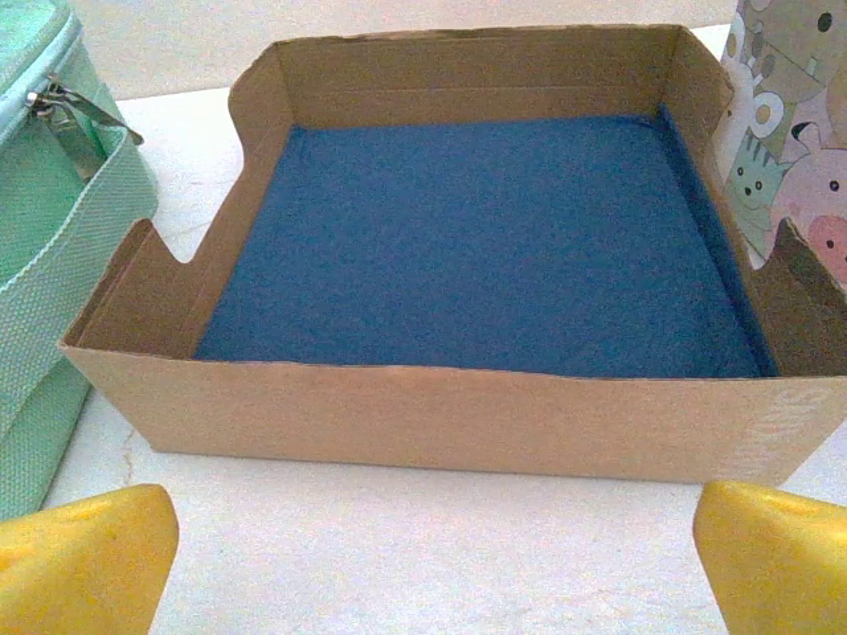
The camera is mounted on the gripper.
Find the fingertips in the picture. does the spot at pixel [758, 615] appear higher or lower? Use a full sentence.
In the picture, the spot at pixel [758, 615] appears lower than the fingertips.
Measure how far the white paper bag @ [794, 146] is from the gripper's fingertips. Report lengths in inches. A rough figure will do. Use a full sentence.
The separation between the fingertips and the white paper bag @ [794, 146] measures 7 in.
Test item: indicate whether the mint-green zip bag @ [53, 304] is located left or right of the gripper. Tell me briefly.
The mint-green zip bag @ [53, 304] lies to the gripper's left.
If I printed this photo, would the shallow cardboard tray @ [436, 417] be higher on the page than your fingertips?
Yes.
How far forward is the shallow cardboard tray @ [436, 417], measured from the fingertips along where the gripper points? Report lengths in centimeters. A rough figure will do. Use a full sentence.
Looking down the gripper's axis, the fingertips are behind the shallow cardboard tray @ [436, 417] by 4 cm.
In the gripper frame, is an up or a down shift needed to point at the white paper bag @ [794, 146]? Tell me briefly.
Move up.
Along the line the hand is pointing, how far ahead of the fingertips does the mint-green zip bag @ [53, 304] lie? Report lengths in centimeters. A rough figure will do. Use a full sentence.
Counting only the direction the gripper points, the mint-green zip bag @ [53, 304] is ahead of the jaw tips by 8 cm.
